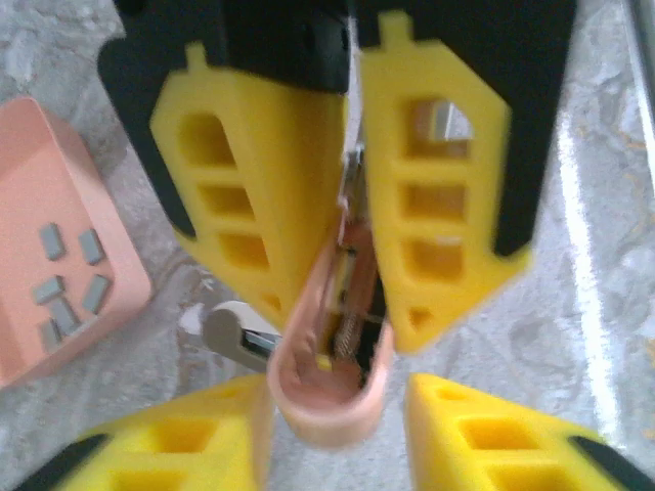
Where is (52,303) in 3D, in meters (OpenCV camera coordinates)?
(-0.207, 0.042, 0.293)

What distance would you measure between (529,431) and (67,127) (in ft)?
1.17

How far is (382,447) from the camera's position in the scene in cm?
23.7

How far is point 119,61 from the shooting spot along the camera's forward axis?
0.06 m

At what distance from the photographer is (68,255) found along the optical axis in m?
0.30

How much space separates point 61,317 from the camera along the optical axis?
29.0cm

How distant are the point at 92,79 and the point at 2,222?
138 mm

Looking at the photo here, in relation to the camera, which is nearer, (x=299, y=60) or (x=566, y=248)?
(x=299, y=60)

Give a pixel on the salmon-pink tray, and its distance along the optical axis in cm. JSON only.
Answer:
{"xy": [31, 173], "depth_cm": 32.4}

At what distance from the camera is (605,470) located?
5.4 cm

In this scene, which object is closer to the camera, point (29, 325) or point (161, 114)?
point (161, 114)

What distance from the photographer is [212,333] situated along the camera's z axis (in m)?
0.24

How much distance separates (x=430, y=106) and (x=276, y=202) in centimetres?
3.1

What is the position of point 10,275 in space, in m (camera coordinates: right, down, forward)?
(-0.252, 0.023, 0.311)

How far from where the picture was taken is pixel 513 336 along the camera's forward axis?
0.23m

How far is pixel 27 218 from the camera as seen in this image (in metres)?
0.32

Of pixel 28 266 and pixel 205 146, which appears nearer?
pixel 205 146

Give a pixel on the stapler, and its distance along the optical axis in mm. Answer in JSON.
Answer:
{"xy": [325, 417], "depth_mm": 69}

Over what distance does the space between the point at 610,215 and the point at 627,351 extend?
7.7cm
